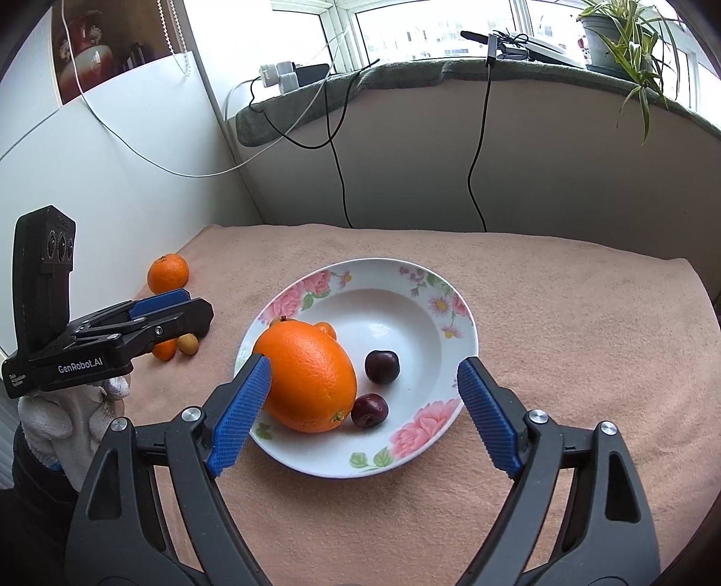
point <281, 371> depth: 142 mm
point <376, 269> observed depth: 238 mm
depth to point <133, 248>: 359 mm
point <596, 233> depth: 322 mm
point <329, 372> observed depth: 145 mm
